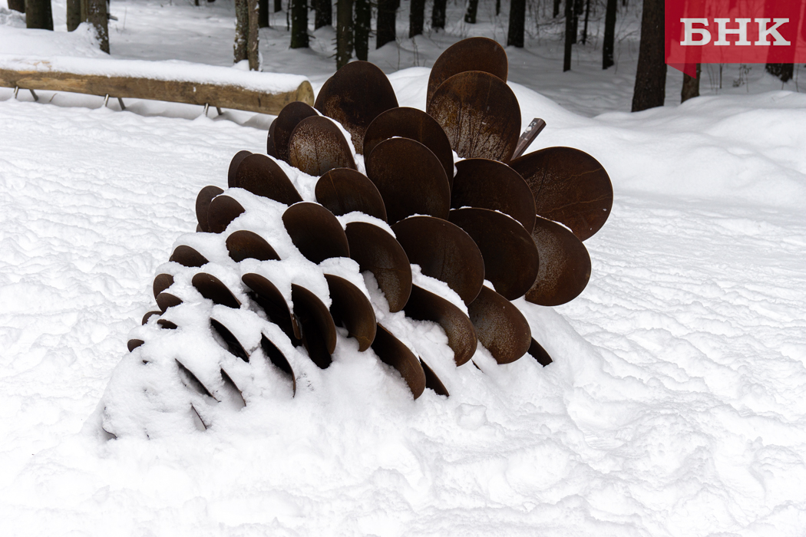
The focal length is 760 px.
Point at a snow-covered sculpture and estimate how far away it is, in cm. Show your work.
Position in the image: (364, 247)
Edge pixels: (106, 396), (577, 150)
Span in the image = √((577 - 106)² + (396 - 150)²) = 531 px
Actual span ≈ 193.7 cm
Distance from the camera = focal length · actual span / span in the image = 760 · 193.7 / 531 = 277.2 cm
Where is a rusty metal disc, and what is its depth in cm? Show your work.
Position in the image: (568, 188)
Edge pixels: (529, 153), (606, 221)
Span in the image = √((606 - 529)² + (221 - 153)²) = 103 px
Actual span ≈ 41.3 cm
Distance from the camera = focal length · actual span / span in the image = 760 · 41.3 / 103 = 304.7 cm
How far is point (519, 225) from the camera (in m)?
2.78
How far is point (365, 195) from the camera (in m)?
2.71
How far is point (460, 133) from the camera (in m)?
3.08
